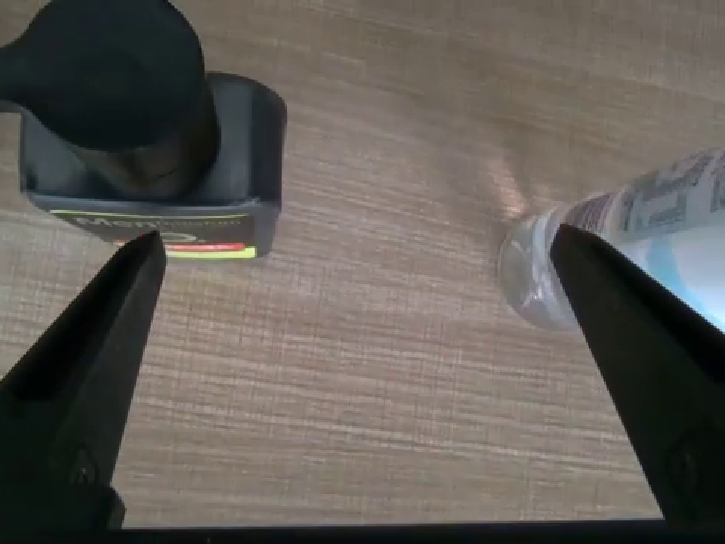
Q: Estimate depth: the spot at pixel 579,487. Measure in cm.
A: 22.6 centimetres
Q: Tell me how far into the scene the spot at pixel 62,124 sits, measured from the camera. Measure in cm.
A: 8.4 centimetres
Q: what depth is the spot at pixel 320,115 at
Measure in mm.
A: 219 millimetres
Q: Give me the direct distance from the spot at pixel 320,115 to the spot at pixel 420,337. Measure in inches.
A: 4.2 inches
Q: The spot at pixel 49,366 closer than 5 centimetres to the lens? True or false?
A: false
